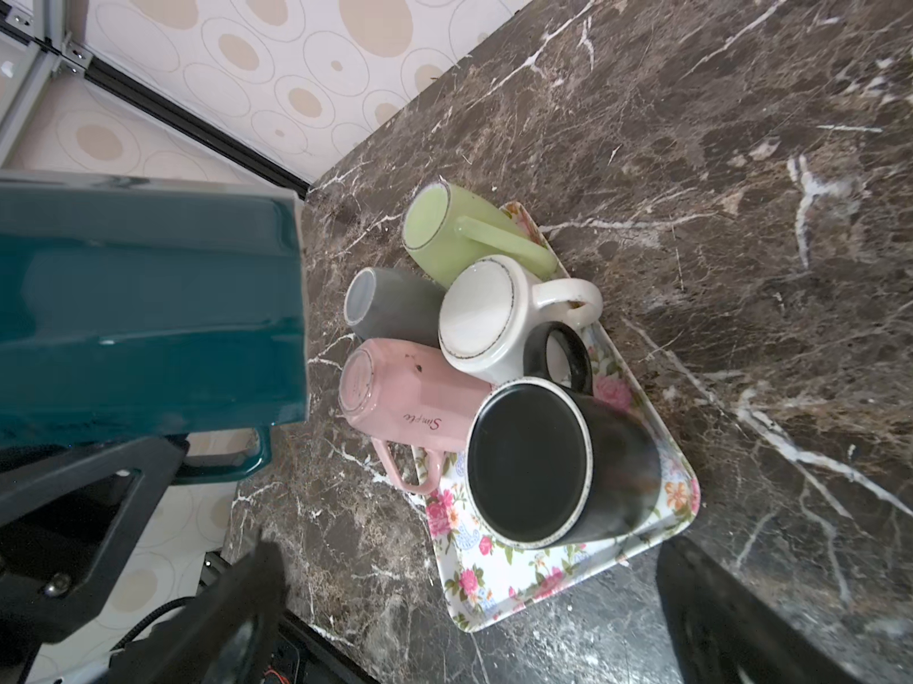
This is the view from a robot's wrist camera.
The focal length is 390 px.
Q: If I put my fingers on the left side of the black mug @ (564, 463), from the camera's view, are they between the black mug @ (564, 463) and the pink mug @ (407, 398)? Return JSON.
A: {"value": "yes"}
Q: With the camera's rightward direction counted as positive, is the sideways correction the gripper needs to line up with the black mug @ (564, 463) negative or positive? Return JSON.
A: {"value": "positive"}
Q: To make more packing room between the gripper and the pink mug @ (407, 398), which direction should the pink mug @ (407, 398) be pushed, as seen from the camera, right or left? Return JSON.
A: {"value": "left"}
